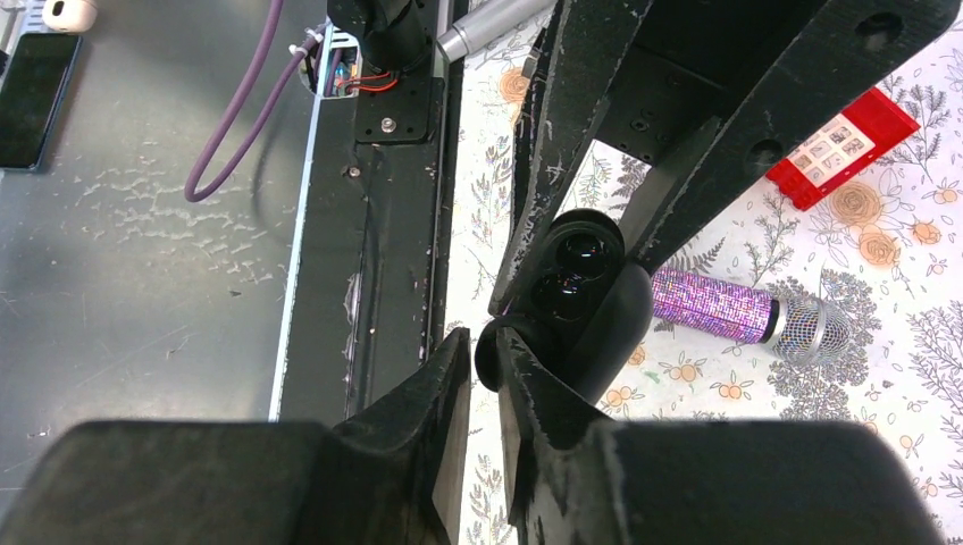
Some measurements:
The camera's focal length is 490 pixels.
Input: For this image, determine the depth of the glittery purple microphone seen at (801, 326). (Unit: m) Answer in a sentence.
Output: Looking through the camera, the glittery purple microphone seen at (801, 326) is about 0.336 m away.
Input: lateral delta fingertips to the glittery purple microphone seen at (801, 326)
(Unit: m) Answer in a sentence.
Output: Lining my fingers up with the glittery purple microphone seen at (801, 326) takes a sideways move of 0.218 m to the right.
